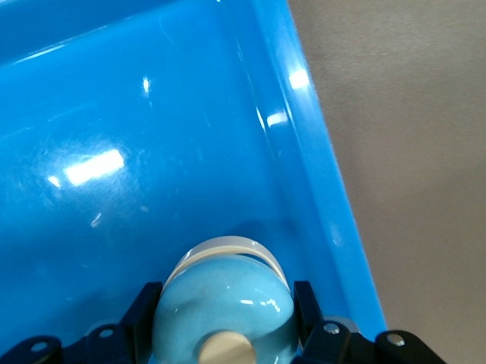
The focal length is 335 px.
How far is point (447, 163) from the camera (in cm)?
17.3
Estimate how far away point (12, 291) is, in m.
0.184
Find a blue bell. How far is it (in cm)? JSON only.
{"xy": [225, 309], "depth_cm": 11.1}
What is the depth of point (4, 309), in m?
0.184
